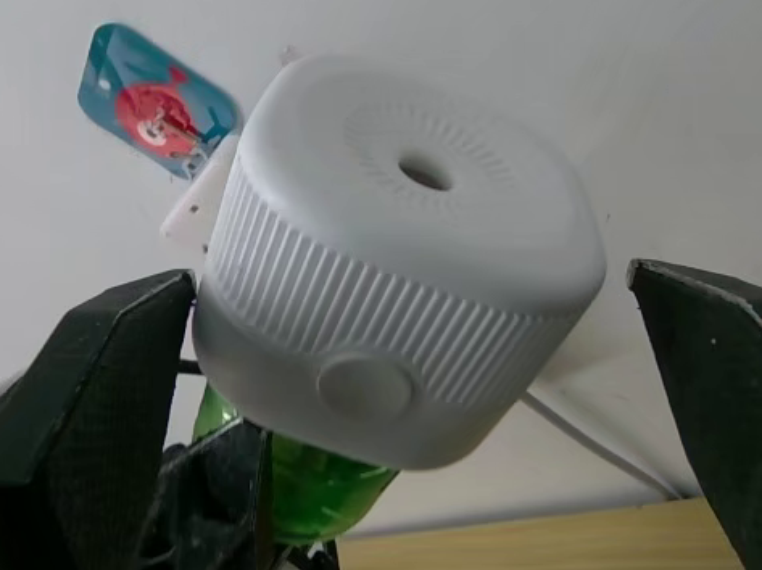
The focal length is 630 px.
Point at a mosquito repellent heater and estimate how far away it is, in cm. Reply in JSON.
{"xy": [403, 263], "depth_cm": 7.8}
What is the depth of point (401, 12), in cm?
26.3
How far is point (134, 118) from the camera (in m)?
0.334
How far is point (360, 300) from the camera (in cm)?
8.0
